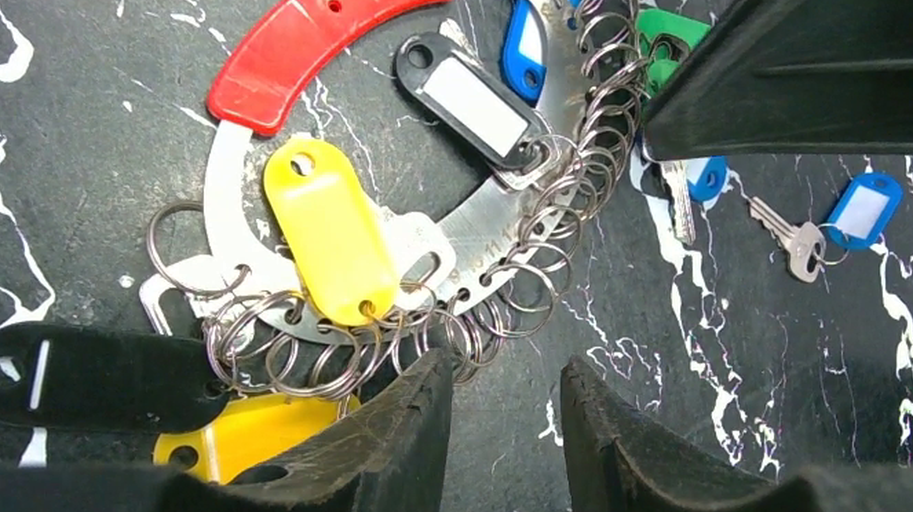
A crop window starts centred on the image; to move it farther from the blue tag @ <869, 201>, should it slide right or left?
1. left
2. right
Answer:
1
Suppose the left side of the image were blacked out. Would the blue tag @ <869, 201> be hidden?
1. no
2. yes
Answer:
1
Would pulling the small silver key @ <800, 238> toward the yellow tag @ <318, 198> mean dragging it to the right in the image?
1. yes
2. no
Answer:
2
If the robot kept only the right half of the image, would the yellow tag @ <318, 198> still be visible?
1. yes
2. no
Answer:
2
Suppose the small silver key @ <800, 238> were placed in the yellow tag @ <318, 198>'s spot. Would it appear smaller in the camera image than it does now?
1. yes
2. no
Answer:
2
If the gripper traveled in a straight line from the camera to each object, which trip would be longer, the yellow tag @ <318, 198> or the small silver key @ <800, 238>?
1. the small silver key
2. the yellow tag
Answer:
1
